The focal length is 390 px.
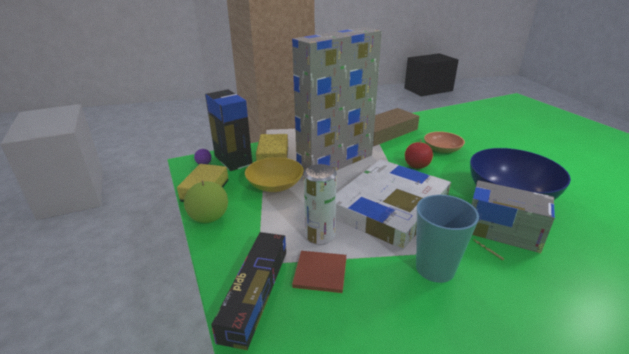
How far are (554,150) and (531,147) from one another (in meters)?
0.053

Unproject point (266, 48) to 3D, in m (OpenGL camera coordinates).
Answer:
(-0.228, 0.610, -1.824)

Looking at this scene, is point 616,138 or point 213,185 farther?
point 616,138

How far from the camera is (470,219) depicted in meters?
0.567

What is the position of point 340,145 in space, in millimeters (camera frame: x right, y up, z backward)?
(57, 69, -856)

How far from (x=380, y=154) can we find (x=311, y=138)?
0.765 ft

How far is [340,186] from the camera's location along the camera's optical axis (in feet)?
2.707

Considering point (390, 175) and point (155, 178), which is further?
point (155, 178)

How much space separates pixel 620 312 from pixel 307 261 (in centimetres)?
44.9

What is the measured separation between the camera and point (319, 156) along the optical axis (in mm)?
828

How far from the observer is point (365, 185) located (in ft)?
2.486

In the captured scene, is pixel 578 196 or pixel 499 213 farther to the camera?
pixel 578 196

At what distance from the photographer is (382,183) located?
30.08 inches

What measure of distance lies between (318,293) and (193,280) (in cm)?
126.5

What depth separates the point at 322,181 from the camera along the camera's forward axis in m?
0.594

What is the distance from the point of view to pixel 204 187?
0.691m

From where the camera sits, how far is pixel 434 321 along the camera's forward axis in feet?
1.732
